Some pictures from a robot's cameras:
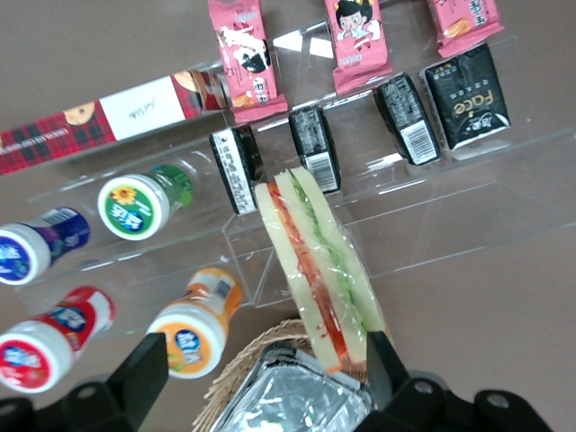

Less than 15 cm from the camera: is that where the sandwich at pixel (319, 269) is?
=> no
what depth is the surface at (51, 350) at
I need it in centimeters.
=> 26.0 cm
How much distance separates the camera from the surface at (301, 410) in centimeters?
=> 46.9 cm
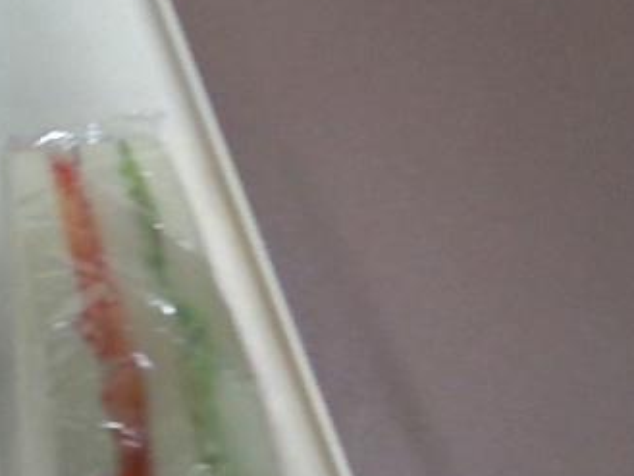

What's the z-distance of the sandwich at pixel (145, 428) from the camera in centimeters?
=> 18.5 cm
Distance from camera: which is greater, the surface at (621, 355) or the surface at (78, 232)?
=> the surface at (621, 355)
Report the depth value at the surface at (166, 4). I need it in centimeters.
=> 24.5 cm
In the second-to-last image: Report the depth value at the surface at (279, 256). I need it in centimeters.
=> 24.5 cm
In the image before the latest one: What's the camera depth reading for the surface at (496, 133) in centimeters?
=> 30.8 cm
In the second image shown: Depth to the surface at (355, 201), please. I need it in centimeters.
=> 25.4 cm
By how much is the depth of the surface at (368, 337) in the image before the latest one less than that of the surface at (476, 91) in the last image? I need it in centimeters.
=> 13.6 cm
